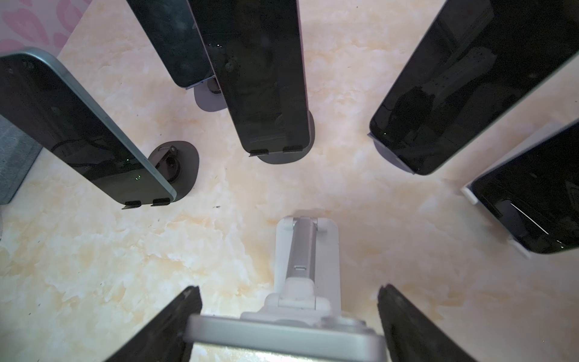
Question: With the phone at pixel x=47, y=104 as the goal, is the required motion of the dark stand at pixel x=173, y=157 to the left or to the right in the image?
Answer: Left.

Question: If the phone at pixel x=47, y=104 stays put, does the dark stand at pixel x=173, y=157 need a nudge closer to the camera or farther from the camera to meet it?
Answer: Closer.

